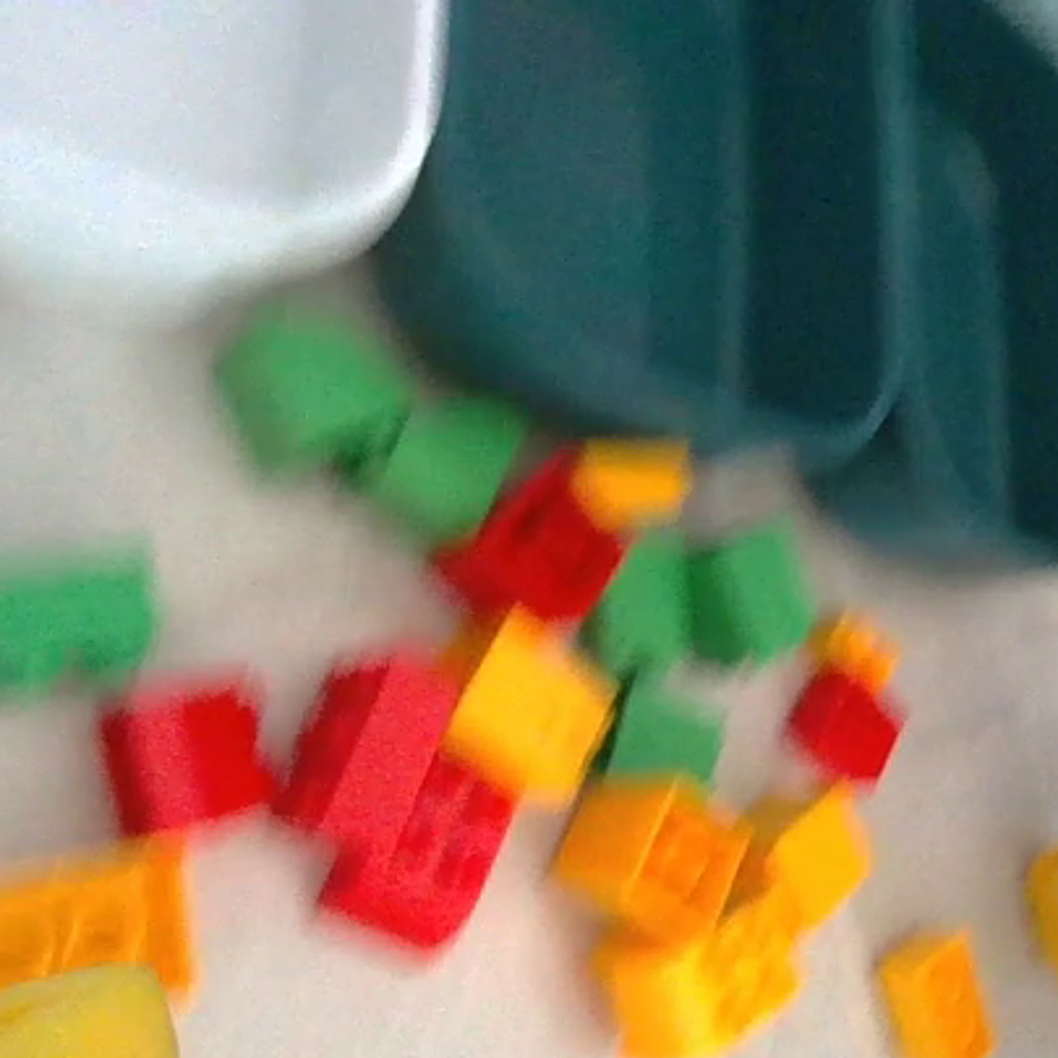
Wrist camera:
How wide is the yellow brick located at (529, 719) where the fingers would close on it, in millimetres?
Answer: ~47 millimetres
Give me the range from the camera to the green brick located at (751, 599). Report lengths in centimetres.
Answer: ~31.8 centimetres
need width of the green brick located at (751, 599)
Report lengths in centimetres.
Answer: ~3.8 centimetres
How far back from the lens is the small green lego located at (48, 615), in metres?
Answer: ~0.194 metres
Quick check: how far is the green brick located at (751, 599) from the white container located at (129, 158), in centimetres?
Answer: ~20.0 centimetres
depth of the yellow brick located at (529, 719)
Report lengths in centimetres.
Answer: ~25.9 centimetres
